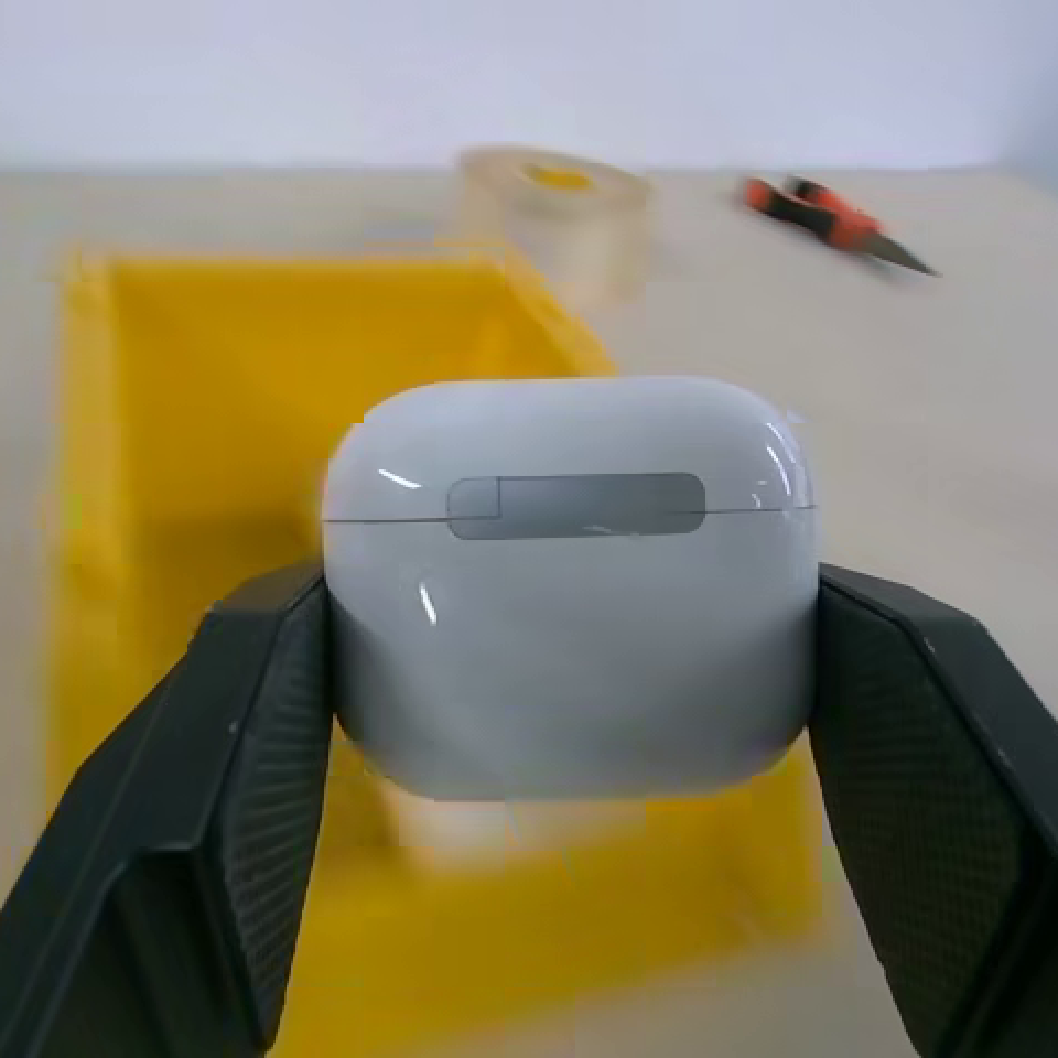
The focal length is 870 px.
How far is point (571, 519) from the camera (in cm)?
8.6
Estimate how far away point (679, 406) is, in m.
0.087
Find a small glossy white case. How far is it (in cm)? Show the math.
Position in the image: (571, 563)
Edge pixels: (331, 595), (816, 581)
Apparent size = √((816 − 331)² + (595 − 581)²) = 485 px
Actual size ≈ 4.9 cm
Depth = focal length × actual size ÷ apparent size = 870 × 4.9 ÷ 485 = 8.8 cm
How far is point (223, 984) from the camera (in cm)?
6.2
